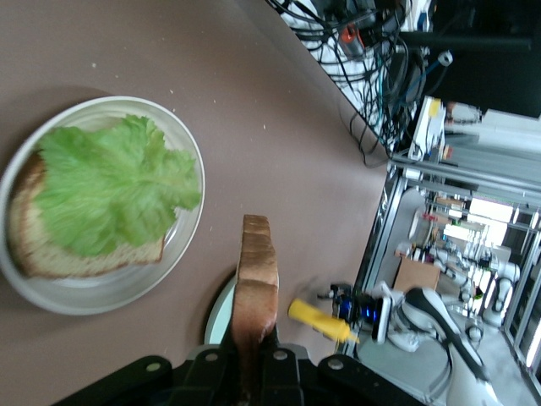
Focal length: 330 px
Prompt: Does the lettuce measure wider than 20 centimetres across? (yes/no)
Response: No.

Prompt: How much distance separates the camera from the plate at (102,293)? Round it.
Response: 32 centimetres.

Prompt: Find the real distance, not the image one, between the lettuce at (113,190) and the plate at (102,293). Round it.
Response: 11 centimetres.

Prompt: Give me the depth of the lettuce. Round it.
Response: 29 centimetres.

